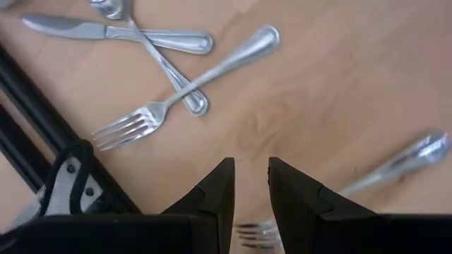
Q1. What is the fingertip distance to the fork at (185, 89) in centimetres? Digits only.
A1. 13.0

